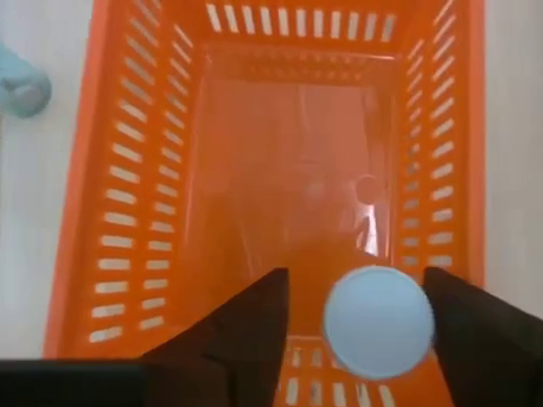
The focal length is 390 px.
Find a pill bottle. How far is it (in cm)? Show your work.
Position in the image: (378, 320)
Opposite edges: (379, 266), (379, 380)
Apparent span = 380 − 266 = 114 px
Real span ≈ 2.2 cm
Distance from the camera = focal length × real span ÷ apparent span = 390 × 2.2 ÷ 114 = 7.5 cm
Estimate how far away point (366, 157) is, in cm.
16.1
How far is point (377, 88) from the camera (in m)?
0.17
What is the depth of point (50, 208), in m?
0.16
